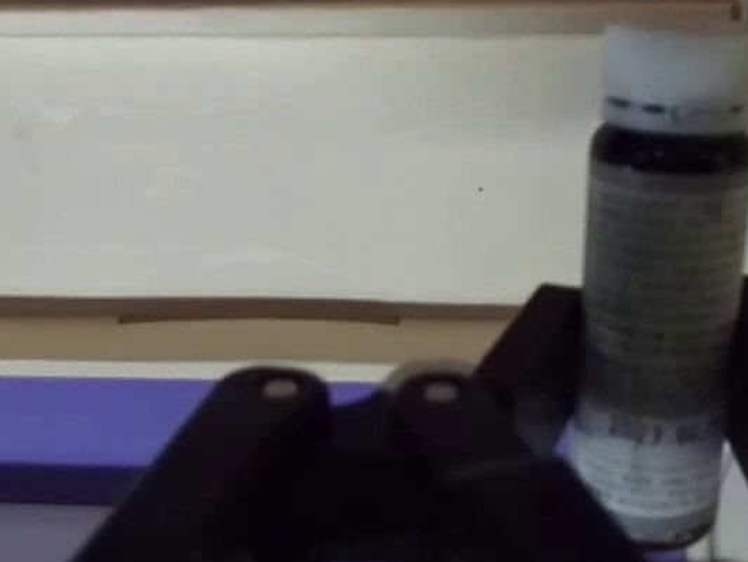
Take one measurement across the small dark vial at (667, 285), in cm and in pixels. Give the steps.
Real size: about 2.4 cm
Endpoints: (581, 280), (741, 291)
Size in pixels = sqrt((741 - 581)^2 + (291 - 280)^2) = 160 px
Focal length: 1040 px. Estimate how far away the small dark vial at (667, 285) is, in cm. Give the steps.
Depth = focal length * real size / size in pixels = 1040 * 2.4 / 160 = 15.6 cm
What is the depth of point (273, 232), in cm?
28.7
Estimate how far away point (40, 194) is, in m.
0.28
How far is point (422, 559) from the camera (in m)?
0.12
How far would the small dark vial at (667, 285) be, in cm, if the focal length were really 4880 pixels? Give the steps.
Depth = focal length * real size / size in pixels = 4880 * 2.4 / 160 = 73.2 cm
